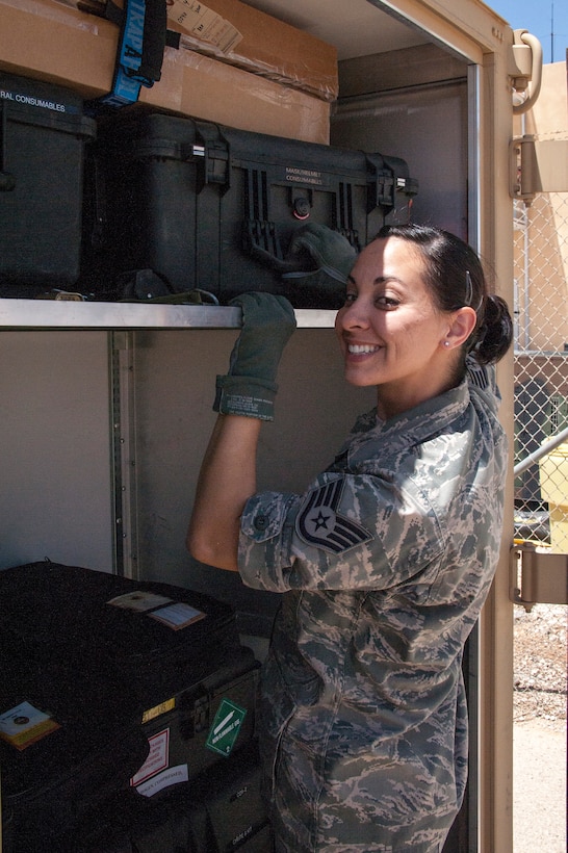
Operator: What distance separates the green work glove at (256, 357) from the camera (m)? Just the number.
Robot: 1.76
